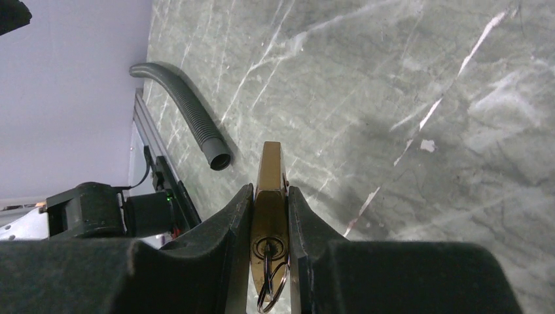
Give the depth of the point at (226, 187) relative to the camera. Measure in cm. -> 31.6 centimetres
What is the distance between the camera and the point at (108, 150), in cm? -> 64.4 centimetres
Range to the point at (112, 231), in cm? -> 34.4 centimetres
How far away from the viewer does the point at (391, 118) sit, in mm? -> 157 millimetres
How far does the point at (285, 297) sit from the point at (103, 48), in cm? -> 60.1 centimetres
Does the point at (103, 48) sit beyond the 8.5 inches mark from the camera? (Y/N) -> Y
